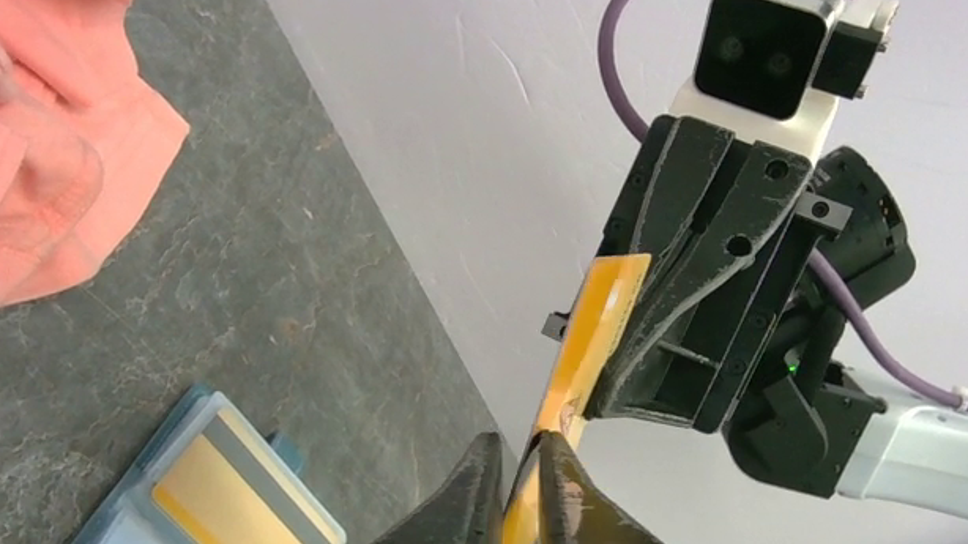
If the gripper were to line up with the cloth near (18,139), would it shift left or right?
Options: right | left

left

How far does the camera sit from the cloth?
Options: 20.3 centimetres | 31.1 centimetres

20.3 centimetres

